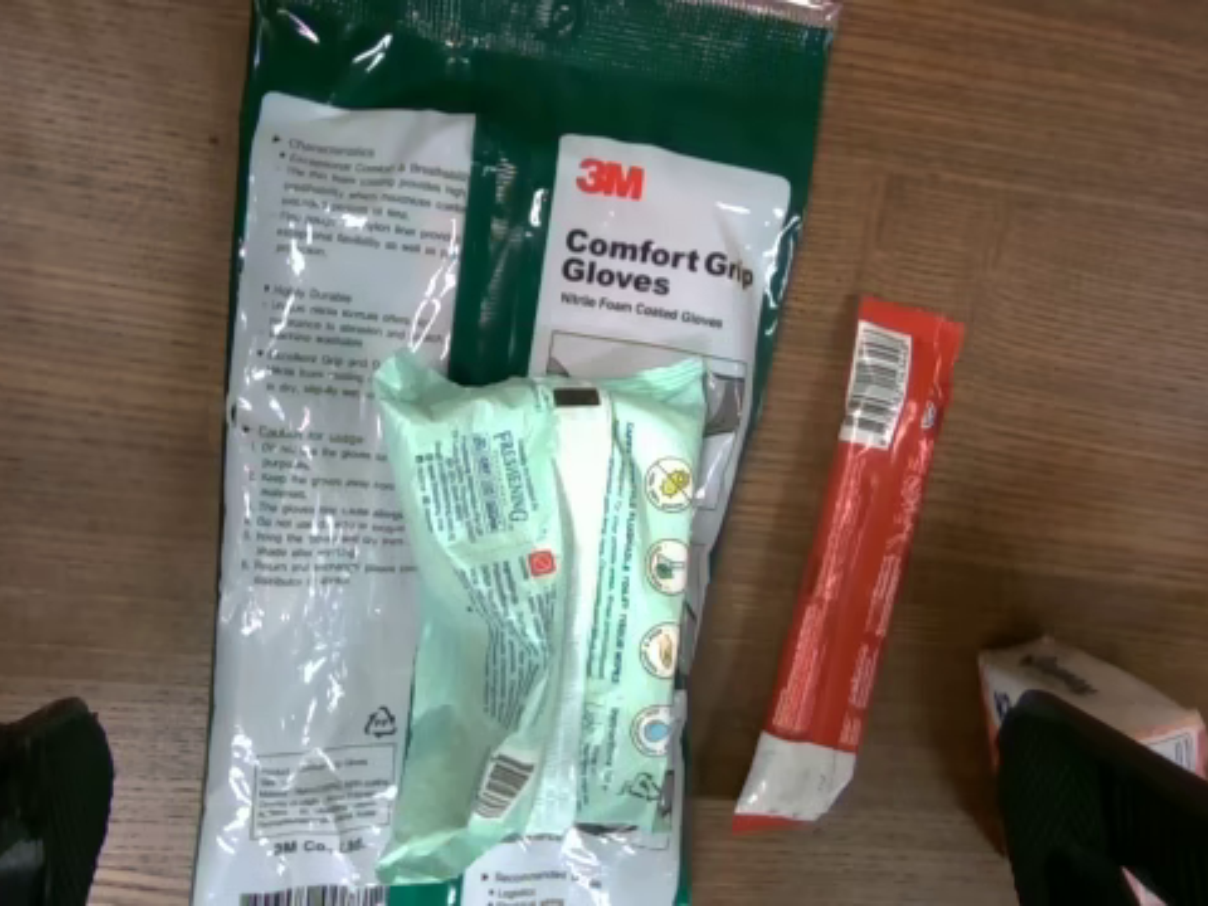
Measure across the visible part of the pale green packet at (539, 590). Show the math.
True size ≈ 10.8 cm
Endpoints: (539, 378), (539, 831)
Size in pixels = 831 − 378 = 453 px
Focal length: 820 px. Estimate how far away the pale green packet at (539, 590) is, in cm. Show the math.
Distance = focal length × true size / size in pixels = 820 × 10.8 / 453 = 19.5 cm
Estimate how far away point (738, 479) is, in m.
0.228
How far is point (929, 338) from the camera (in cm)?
22.5
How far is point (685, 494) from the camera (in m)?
0.191
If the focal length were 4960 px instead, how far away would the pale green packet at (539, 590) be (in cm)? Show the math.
Distance = focal length × true size / size in pixels = 4960 × 10.8 / 453 = 118.3 cm
